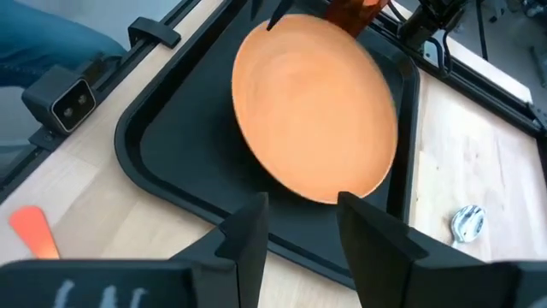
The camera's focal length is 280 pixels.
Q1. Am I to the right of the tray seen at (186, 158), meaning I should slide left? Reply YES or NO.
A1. YES

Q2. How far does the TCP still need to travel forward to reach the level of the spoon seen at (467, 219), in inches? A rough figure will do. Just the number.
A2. 10

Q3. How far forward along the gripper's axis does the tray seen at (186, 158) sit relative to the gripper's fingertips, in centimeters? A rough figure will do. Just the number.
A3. 19

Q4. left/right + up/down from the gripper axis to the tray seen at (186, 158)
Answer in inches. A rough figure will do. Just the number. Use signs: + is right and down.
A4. (-4, 2)

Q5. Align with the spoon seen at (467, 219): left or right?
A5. right

